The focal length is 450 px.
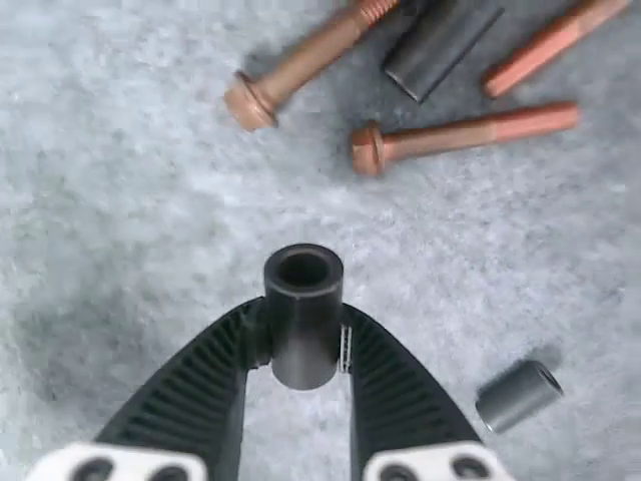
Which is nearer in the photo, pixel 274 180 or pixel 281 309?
pixel 281 309

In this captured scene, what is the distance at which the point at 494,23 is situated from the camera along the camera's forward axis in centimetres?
14.0

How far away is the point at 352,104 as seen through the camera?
0.495 ft

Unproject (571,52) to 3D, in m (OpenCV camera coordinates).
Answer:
(0.077, -0.060, 0.144)

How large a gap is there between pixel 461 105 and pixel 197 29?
0.288 ft

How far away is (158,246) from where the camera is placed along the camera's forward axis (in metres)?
0.17

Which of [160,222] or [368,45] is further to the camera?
[160,222]

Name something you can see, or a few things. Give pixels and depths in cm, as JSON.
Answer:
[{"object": "short black sleeve", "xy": [302, 301], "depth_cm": 10.5}, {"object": "small grey sleeve", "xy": [516, 395], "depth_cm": 19.4}]

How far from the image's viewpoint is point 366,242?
0.17m

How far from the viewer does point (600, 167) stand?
0.16 meters

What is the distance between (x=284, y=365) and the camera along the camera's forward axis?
0.12m

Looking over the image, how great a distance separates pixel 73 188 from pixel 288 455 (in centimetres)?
16.0

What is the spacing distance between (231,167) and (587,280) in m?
0.15

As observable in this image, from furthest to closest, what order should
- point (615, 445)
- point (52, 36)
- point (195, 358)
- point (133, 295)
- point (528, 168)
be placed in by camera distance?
point (615, 445), point (133, 295), point (528, 168), point (52, 36), point (195, 358)

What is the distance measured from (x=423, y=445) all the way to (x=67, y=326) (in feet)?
0.55

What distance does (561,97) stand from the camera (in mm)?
151

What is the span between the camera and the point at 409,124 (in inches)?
6.07

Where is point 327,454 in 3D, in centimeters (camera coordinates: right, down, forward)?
(-0.2, 10.8, 23.0)
